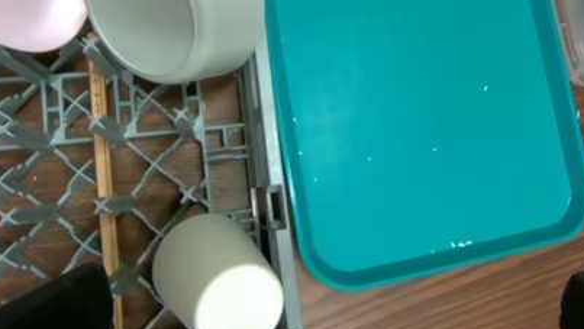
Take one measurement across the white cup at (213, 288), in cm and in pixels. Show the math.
Physical size ≈ 6.3 cm
Opposite edges: (181, 319), (257, 248)
Size in pixels = sqrt((257 - 181)^2 + (319 - 248)^2) = 104 px
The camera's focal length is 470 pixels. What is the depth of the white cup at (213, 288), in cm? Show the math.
Depth = focal length * physical size / size in pixels = 470 * 6.3 / 104 = 28.5 cm
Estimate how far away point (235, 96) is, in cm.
41.2
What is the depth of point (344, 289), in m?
0.399
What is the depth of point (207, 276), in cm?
28.1
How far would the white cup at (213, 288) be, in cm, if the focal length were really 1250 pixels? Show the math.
Depth = focal length * physical size / size in pixels = 1250 * 6.3 / 104 = 75.7 cm
